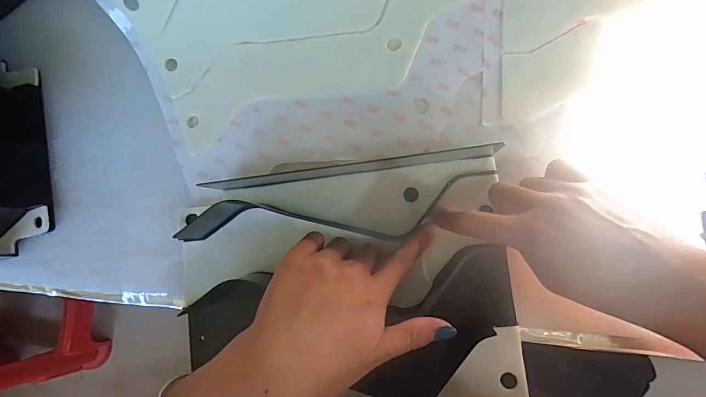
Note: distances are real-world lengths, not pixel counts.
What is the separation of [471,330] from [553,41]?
0.751ft

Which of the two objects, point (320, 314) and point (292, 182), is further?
point (292, 182)

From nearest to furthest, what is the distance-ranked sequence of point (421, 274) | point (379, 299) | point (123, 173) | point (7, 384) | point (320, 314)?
point (320, 314) → point (379, 299) → point (421, 274) → point (123, 173) → point (7, 384)

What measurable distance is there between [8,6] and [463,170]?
437 millimetres

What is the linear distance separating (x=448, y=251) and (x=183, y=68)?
0.887ft

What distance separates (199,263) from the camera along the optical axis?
32.4 cm

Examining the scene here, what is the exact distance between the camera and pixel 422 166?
0.303 metres

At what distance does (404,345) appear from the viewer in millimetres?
235

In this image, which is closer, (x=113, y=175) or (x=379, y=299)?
(x=379, y=299)

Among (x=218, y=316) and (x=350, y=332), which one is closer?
(x=350, y=332)

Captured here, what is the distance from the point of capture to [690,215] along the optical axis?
286mm

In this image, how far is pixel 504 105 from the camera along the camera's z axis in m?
0.302

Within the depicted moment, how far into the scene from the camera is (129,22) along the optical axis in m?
0.328

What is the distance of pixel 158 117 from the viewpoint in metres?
0.340

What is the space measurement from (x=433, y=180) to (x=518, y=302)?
109mm

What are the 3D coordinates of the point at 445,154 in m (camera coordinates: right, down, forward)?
(0.071, -0.034, 0.299)

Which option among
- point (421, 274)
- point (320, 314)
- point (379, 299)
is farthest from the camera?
point (421, 274)

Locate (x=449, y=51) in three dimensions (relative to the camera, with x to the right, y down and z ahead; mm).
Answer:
(76, -117, 309)

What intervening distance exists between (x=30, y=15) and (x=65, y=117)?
4.47 inches

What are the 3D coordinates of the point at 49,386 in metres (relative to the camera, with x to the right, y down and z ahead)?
(-0.913, 0.566, 1.173)

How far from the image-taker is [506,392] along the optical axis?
27.9 cm

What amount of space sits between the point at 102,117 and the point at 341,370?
303 millimetres

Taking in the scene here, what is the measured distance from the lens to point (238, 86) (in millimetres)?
332
